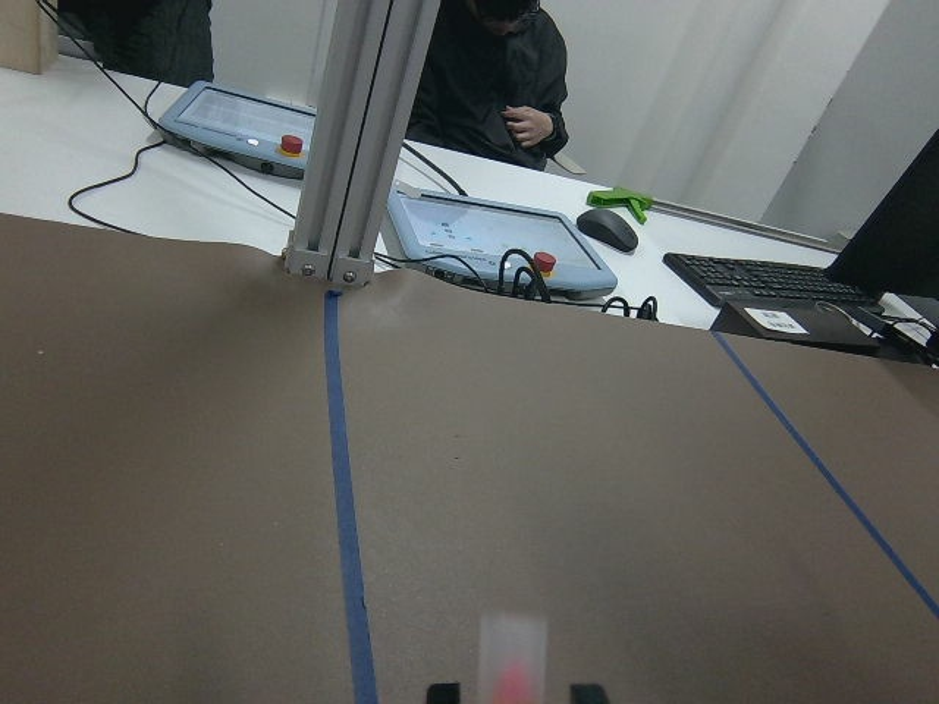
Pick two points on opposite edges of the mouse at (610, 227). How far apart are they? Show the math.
Actual size ≈ 10.1 cm
Endpoints: (581, 214), (636, 240)
Size in the image = sqrt((636 - 581)^2 + (240 - 214)^2) = 61 px
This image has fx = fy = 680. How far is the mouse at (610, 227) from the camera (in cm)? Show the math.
Distance = focal length * actual size / size in the image = 680 * 10.1 / 61 = 112.6 cm
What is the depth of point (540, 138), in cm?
171.5
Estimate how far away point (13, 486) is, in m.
0.322
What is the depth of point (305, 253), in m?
0.527
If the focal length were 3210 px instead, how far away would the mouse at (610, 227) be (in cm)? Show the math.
Distance = focal length * actual size / size in the image = 3210 * 10.1 / 61 = 531.5 cm
